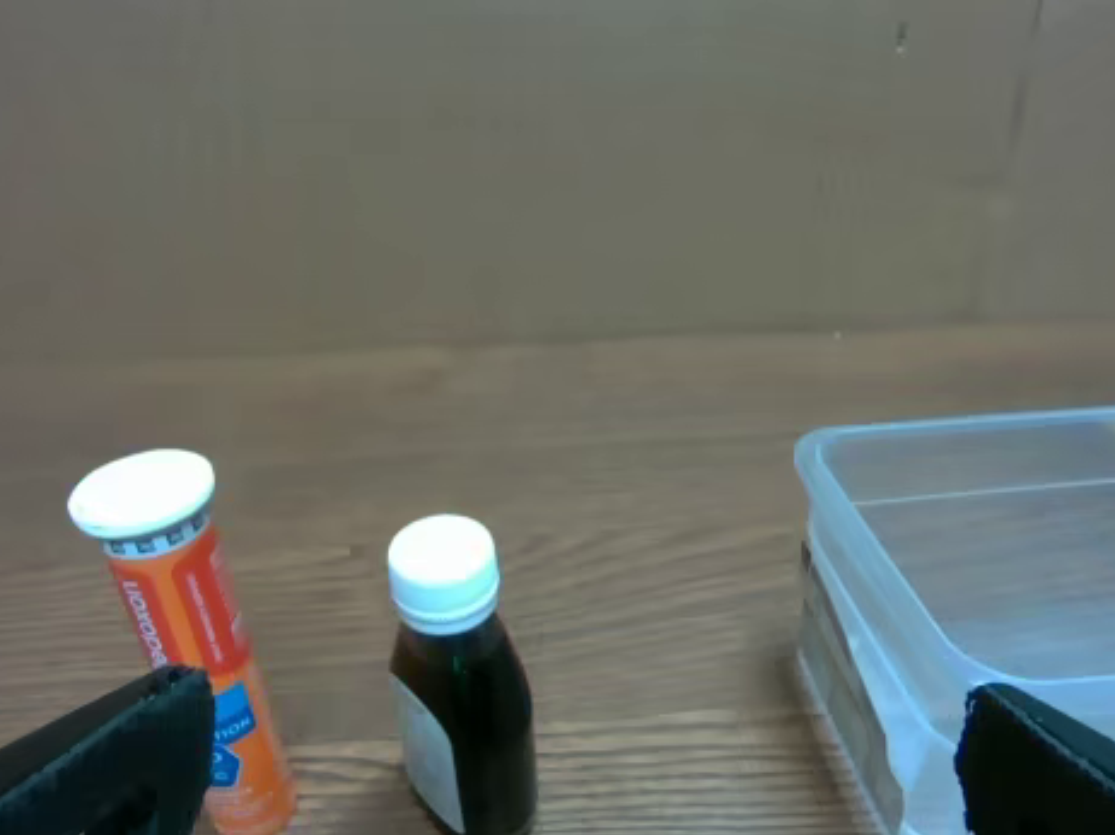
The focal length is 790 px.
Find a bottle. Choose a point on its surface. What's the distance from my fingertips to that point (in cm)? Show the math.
Where the fingertips would meet: pixel (576, 714), depth ~ 9.5 cm
Bottle: pixel (454, 667), depth ~ 21.8 cm
Ahead = object depth - fingertip depth = 21.8 - 9.5 = 12.3 cm
Right of the fingertips ~ -3.5 cm
Down from the fingertips ~ 3.0 cm
Distance = sqrt(ahead**2 + right**2 + down**2) = sqrt(12.3**2 + (-3.5)**2 + 3.0**2) = 13.1 cm
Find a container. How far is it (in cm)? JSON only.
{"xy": [1024, 534], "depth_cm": 32.7}
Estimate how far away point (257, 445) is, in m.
0.48
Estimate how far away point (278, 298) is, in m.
0.58
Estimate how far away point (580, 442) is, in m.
0.48
